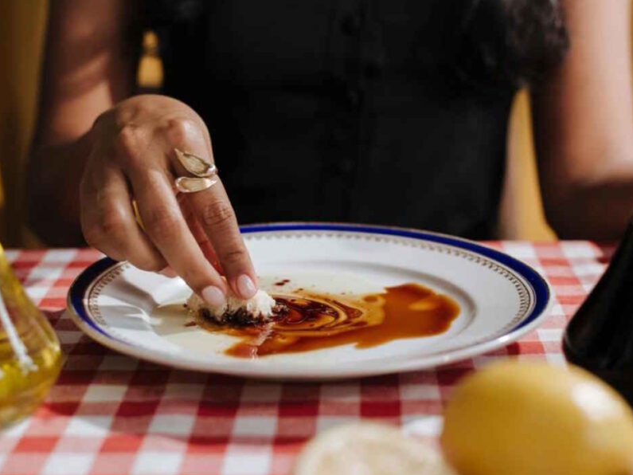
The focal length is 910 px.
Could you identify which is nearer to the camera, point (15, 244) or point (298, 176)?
point (298, 176)

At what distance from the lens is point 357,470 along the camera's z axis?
48 cm

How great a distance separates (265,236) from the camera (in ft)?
3.44

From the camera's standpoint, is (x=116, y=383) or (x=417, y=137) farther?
(x=417, y=137)

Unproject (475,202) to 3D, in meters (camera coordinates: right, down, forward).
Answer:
(0.28, -0.06, 1.63)

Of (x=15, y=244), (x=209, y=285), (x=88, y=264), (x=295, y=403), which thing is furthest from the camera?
(x=15, y=244)

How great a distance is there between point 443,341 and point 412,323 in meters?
0.06

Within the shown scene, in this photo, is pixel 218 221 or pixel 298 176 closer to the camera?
pixel 218 221

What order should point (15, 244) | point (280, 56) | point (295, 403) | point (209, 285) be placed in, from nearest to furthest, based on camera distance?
point (295, 403)
point (209, 285)
point (280, 56)
point (15, 244)

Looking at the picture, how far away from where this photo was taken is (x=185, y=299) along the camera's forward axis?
891mm

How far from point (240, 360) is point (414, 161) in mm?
946

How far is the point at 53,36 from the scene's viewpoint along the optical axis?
1.53 m

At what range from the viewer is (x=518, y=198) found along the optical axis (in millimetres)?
2104

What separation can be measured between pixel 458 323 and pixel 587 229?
70 centimetres

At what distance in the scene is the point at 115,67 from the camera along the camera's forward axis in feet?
5.18

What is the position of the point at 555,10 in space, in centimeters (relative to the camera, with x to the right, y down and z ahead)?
(38, -37, 148)

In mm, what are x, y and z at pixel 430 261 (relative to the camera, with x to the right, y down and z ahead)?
(120, 25, 971)

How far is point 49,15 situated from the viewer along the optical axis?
1537 mm

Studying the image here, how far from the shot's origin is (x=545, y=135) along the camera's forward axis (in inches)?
64.4

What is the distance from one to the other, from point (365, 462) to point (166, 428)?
0.71 feet

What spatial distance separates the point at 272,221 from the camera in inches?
62.2

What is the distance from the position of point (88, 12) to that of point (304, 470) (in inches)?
48.3

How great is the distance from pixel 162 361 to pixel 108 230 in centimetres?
22
